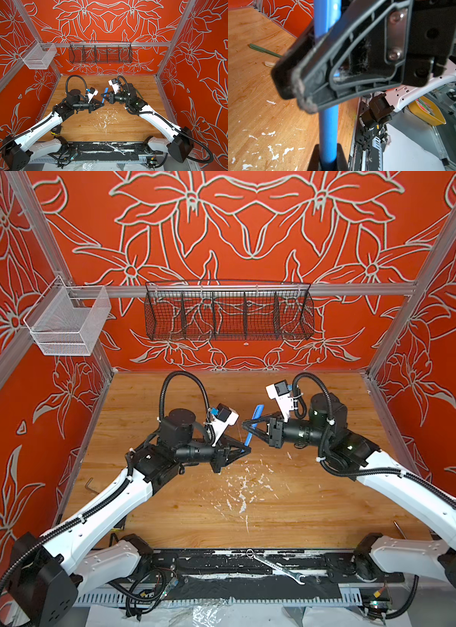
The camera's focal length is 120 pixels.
### Can you tell me whether the green pen seen at x=264, y=50 or the spot at pixel x=375, y=47 is closer to the camera?
the spot at pixel x=375, y=47

### Which is the more distant of the spot at pixel x=402, y=120 and the blue pen seen at x=328, y=130?
the spot at pixel x=402, y=120

### How far is the spot at pixel x=284, y=154 from where the picture was taken?
roughly 0.306 m

### How far back from the lens is the spot at pixel x=238, y=74?
roughly 0.352 m

### How far off is the spot at pixel x=238, y=156 from whoever took this picture?
roughly 0.252 m

### Guess how far the spot at pixel x=383, y=23 is from the lens.
roughly 0.073 m

### Distance of the spot at pixel x=270, y=60 from the lens?
roughly 0.454 m

### what's the real distance the green pen seen at x=264, y=50 to the spot at pixel x=238, y=156
roughly 0.356 m

